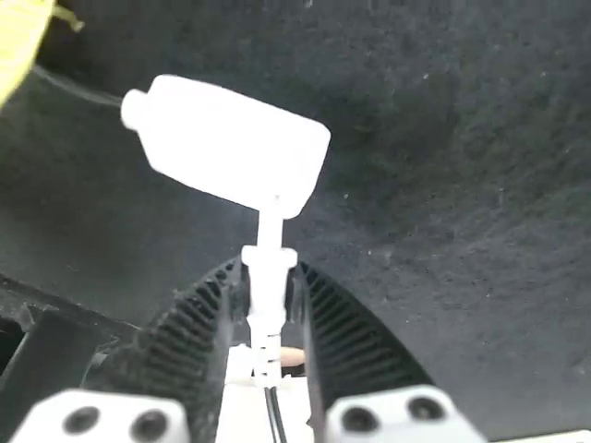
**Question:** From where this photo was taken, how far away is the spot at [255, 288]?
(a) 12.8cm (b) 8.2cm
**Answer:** (a)

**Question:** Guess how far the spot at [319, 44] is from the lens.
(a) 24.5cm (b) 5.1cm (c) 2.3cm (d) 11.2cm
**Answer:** (d)

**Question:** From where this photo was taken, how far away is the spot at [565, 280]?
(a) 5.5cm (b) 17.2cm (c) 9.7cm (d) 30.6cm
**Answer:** (b)

